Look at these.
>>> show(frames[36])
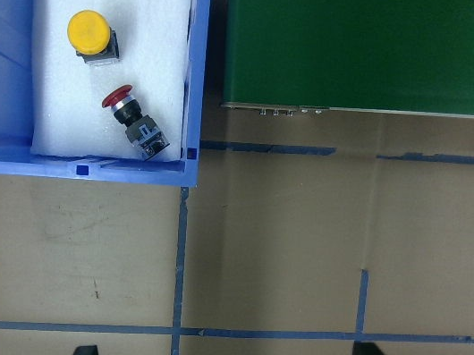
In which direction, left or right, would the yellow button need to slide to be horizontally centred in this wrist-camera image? Right.
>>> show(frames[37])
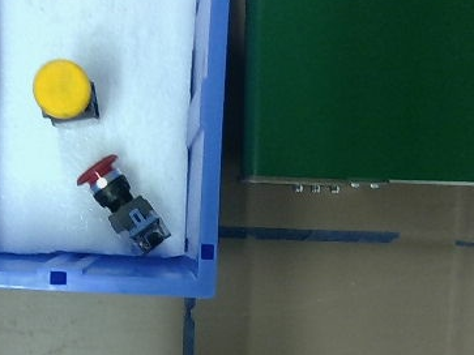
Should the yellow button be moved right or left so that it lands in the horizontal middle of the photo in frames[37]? Right.
